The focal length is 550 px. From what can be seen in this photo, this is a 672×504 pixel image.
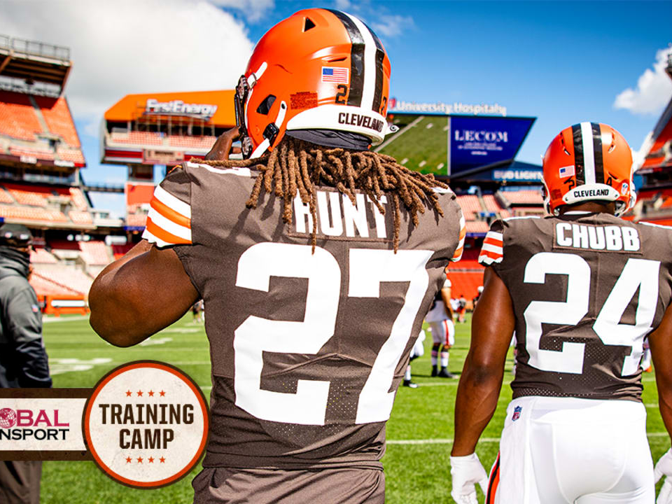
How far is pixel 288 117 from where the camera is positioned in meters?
1.36

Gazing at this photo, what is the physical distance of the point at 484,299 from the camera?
216 cm

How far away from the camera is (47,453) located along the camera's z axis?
1.91 metres

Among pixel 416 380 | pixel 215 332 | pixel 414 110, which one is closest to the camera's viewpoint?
pixel 215 332

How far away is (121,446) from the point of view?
1698 millimetres

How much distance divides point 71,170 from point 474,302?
1281 inches

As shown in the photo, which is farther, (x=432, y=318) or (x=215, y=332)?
(x=432, y=318)

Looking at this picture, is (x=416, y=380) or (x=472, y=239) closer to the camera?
(x=416, y=380)

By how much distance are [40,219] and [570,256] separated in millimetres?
42170

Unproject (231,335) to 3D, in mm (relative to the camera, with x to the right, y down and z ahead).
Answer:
(-223, 178, 1161)

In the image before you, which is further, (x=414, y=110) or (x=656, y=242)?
(x=414, y=110)

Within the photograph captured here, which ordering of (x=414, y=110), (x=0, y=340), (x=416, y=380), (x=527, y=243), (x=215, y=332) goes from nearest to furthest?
(x=215, y=332) → (x=527, y=243) → (x=0, y=340) → (x=416, y=380) → (x=414, y=110)

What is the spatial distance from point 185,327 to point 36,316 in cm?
1816

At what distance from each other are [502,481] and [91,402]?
1477 mm

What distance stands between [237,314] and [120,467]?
2.96 ft

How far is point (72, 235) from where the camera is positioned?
41.8 meters

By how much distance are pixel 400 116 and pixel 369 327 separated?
3872 centimetres

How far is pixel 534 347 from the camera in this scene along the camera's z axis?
2069 millimetres

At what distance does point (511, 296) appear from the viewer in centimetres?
212

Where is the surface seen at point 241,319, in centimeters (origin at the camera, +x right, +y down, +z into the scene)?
(-20, 14, 115)

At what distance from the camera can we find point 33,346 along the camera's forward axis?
11.1 feet

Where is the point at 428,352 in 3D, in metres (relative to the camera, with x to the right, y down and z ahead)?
(2.30, 2.51, 13.69)

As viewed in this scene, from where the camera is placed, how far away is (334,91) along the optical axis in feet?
4.46
